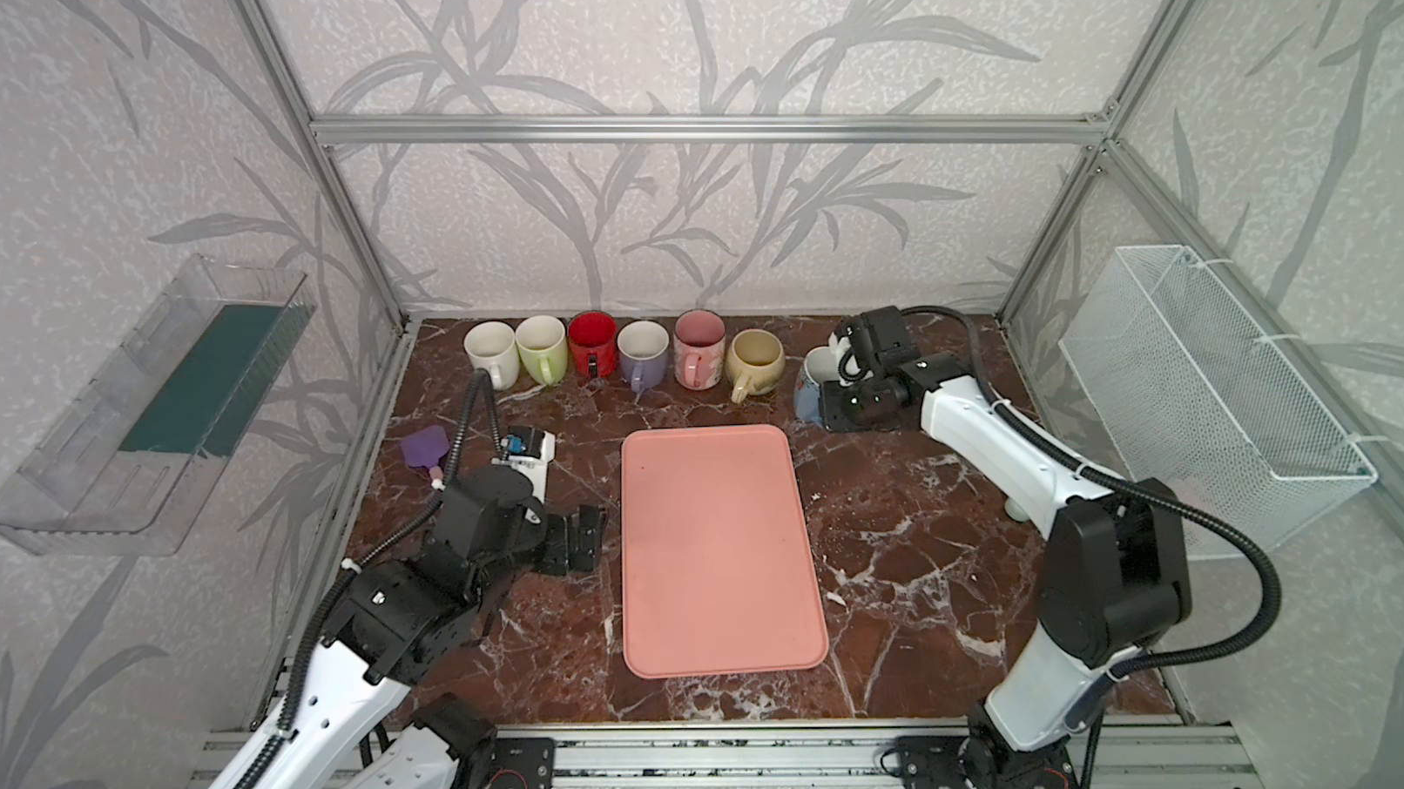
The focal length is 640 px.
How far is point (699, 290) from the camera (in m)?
1.24
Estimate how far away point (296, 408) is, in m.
0.97
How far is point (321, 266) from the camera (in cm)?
104.1
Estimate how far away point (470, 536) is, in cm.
50.2
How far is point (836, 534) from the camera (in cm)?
95.8
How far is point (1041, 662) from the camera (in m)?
0.57
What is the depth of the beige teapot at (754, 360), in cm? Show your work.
True size: about 11.5 cm
Endpoints: (754, 327), (754, 394)
Size in pixels = 394 - 327 = 67 px
Distance from the camera = focal length * true size / size in pixels = 640 * 11.5 / 67 = 109.9 cm
